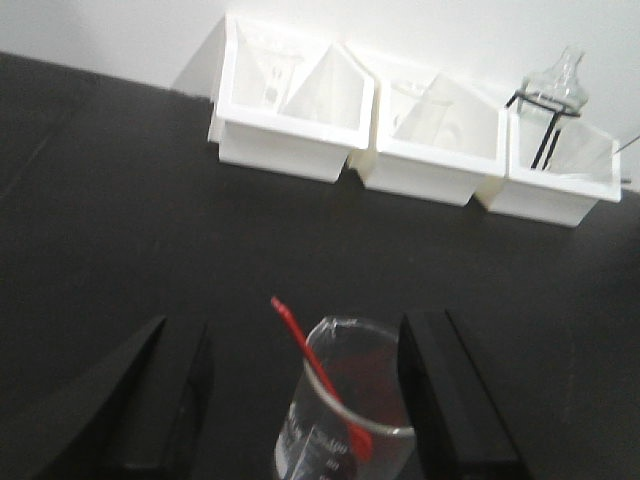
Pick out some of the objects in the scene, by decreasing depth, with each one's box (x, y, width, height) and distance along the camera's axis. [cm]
white plastic bin: [476, 113, 145, 114], 62.2 cm
white plastic bin: [209, 16, 165, 166], 61.2 cm
black metal tripod stand: [506, 90, 74, 80], 57.7 cm
white plastic bin: [349, 45, 158, 160], 50.2 cm
red stirring stick: [271, 296, 102, 166], 17.3 cm

